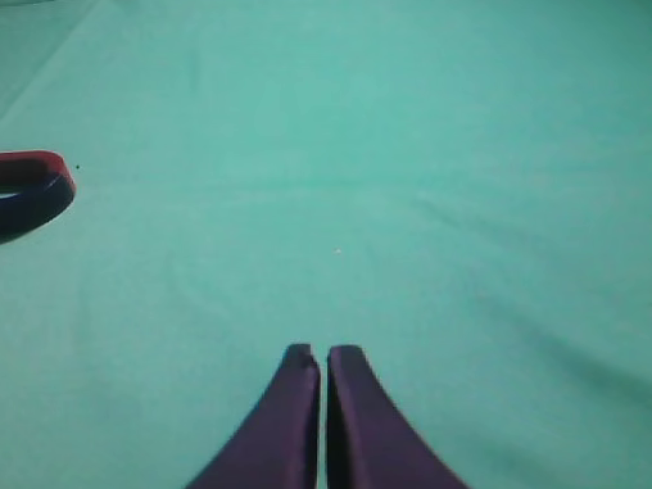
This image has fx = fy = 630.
From where this photo was taken, how far away is the point at column 615, row 148?
1) 18.8 cm
2) 36.6 cm
-> 2) 36.6 cm
From where this photo was taken, how far away is the point at column 576, row 143?
1) 37.3 cm
2) 70.0 cm
3) 131.5 cm
4) 247.0 cm
-> 1) 37.3 cm
From where this photo was taken, how far away is the point at column 481, row 10?
1) 11.3 cm
2) 51.4 cm
3) 24.1 cm
4) 109.7 cm
-> 2) 51.4 cm
